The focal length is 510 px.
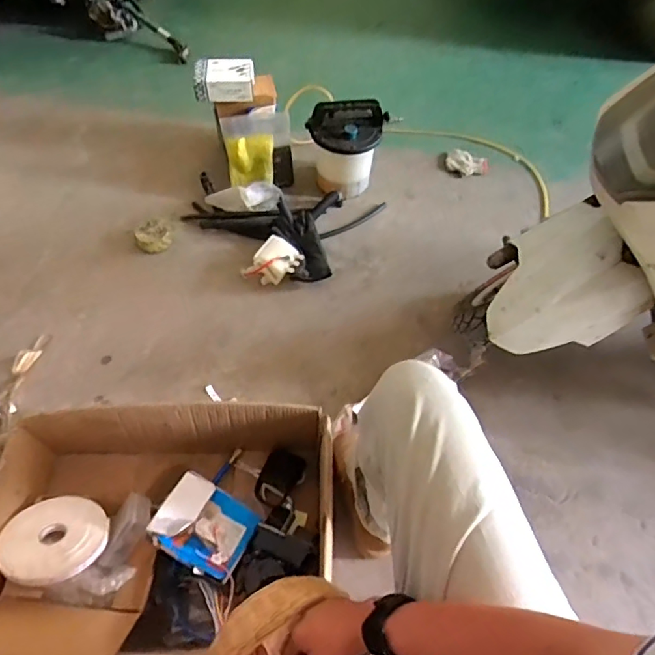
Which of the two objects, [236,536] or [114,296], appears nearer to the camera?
[236,536]

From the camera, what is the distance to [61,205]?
140.5cm

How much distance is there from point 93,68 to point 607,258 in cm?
180.5

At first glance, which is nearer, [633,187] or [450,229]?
[633,187]

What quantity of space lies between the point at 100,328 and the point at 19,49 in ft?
4.326

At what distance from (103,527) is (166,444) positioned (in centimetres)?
18.6

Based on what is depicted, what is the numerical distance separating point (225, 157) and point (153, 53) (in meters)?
0.790

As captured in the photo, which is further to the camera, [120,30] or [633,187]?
[120,30]

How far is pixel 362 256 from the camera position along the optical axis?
52.24 inches

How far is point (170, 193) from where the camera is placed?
4.638 feet

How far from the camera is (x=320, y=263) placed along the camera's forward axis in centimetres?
127.6

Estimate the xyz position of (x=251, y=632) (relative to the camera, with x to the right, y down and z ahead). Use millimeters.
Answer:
(-82, 328, 549)

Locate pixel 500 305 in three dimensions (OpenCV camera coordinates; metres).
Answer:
(0.313, -0.040, 0.925)

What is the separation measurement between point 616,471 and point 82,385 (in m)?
1.146

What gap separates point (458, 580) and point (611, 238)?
59.9cm

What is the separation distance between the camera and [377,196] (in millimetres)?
1445

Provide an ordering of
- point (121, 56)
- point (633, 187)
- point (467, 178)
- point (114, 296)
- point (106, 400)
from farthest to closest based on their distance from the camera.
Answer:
point (121, 56)
point (467, 178)
point (114, 296)
point (106, 400)
point (633, 187)

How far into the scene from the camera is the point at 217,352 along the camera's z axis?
1186 mm

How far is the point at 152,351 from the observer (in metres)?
1.195

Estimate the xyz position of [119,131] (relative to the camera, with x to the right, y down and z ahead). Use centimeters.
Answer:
(-64.9, -61.0, 159.1)

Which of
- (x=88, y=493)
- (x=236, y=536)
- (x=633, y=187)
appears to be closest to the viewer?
(x=633, y=187)

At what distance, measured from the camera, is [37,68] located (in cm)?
179.7

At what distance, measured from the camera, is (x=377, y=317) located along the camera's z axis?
120.1 cm
